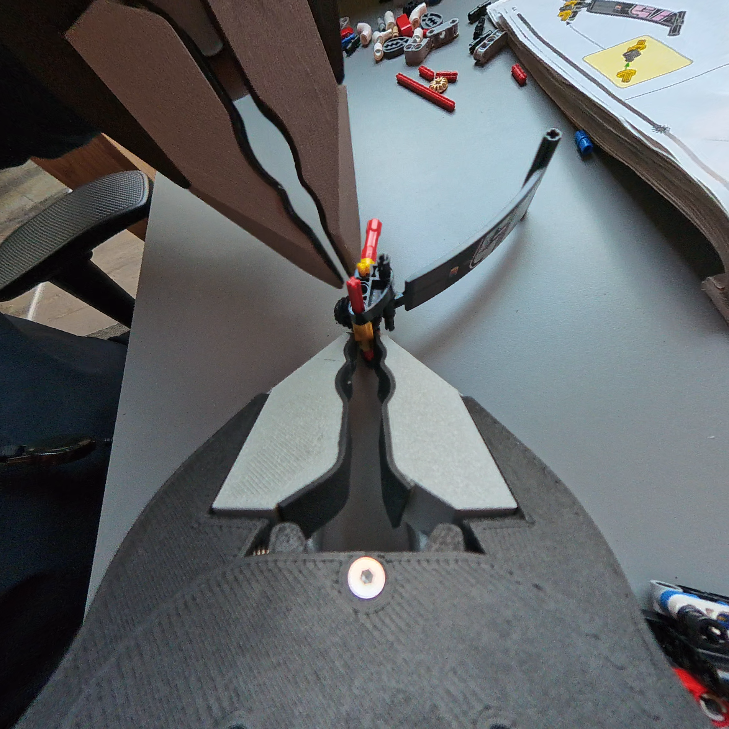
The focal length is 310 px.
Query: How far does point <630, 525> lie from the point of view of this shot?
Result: 4 in
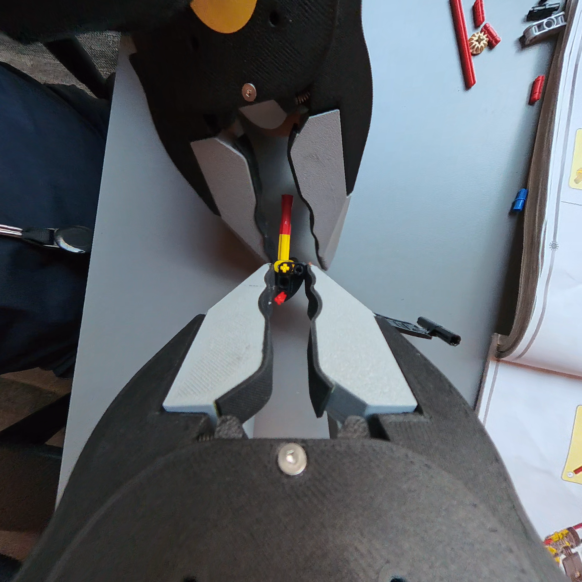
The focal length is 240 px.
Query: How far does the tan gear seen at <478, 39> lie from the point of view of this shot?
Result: 7 in
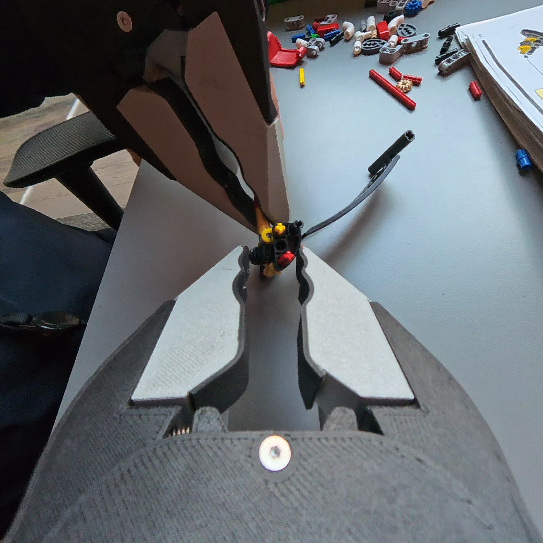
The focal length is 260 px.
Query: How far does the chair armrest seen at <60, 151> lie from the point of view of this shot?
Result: 14 in
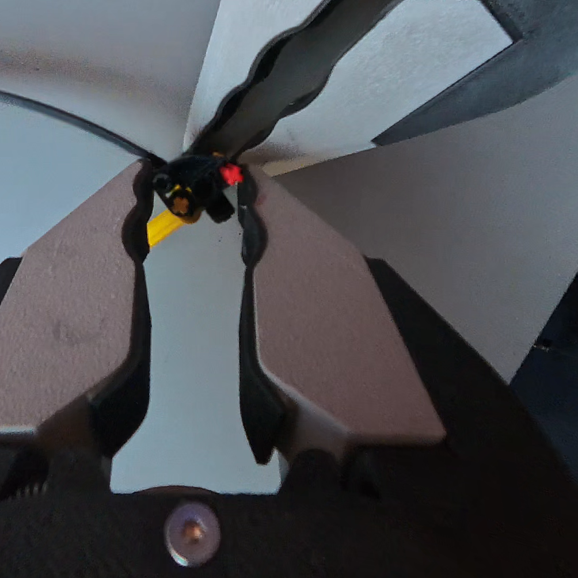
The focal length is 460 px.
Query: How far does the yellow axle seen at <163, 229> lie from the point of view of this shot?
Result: 6 in
